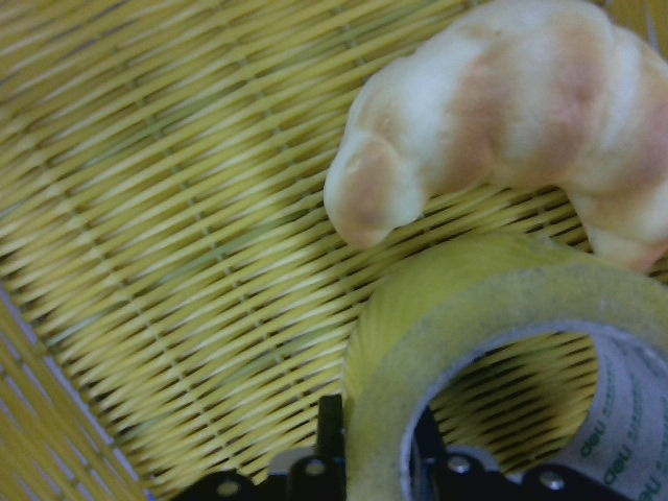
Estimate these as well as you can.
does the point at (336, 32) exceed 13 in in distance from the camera no
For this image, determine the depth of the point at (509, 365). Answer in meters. 0.181 m.
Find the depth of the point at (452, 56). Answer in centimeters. It's roughly 12.2 cm from the lens.
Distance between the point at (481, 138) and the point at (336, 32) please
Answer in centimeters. 5.7 cm
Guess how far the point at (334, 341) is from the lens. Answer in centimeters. 17.2 cm from the camera.
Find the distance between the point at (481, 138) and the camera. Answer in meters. It's about 0.125 m away.
